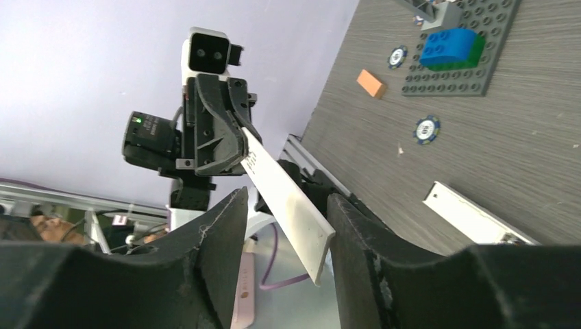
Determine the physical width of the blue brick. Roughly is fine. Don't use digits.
four centimetres

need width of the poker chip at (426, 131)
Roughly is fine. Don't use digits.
three centimetres

